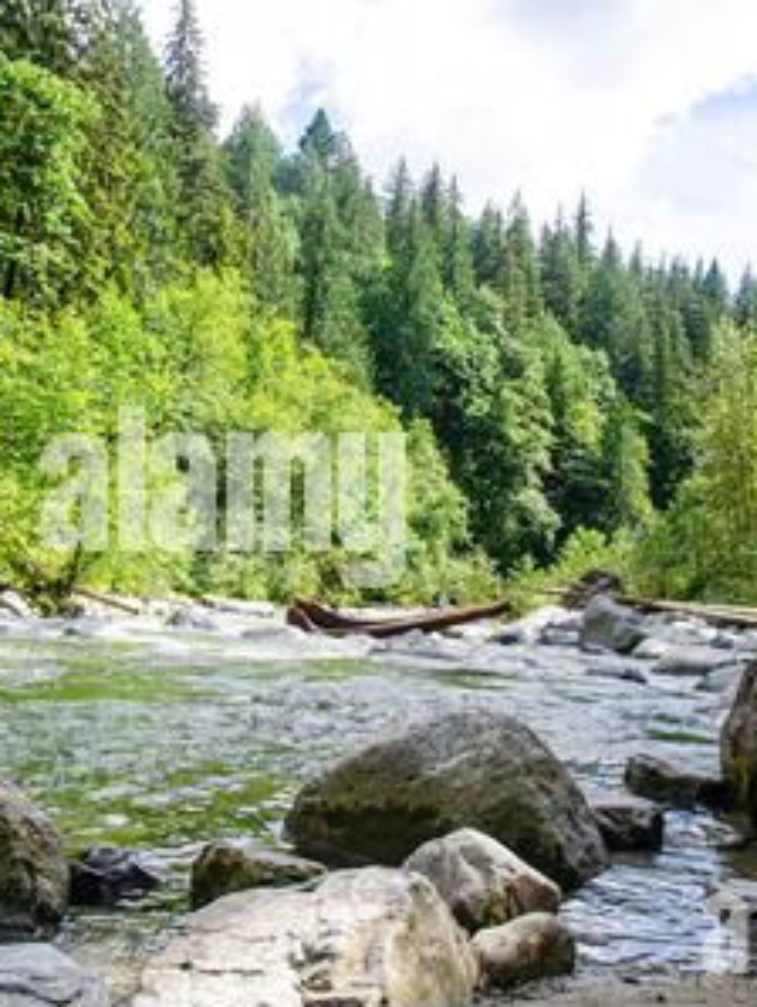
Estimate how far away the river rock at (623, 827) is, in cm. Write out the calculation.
Edge pixels: (594, 820), (666, 820)
Physical size ≈ 32.6 cm
Size in pixels = 666 - 594 = 72 px
Focal length ≈ 1090 px
Distance = focal length * physical size / size in pixels = 1090 * 32.6 / 72 = 493.5 cm
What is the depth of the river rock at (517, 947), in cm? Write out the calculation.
Edge pixels: (477, 962), (575, 937)
Physical size ≈ 30.9 cm
Size in pixels = sqrt((575 - 477)^2 + (962 - 937)^2) = 101 px
Distance = focal length * physical size / size in pixels = 1090 * 30.9 / 101 = 333.5 cm
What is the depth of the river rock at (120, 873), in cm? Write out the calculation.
Edge pixels: (69, 879), (159, 879)
Physical size ≈ 33.9 cm
Size in pixels = 159 - 69 = 90 px
Distance = focal length * physical size / size in pixels = 1090 * 33.9 / 90 = 410.6 cm
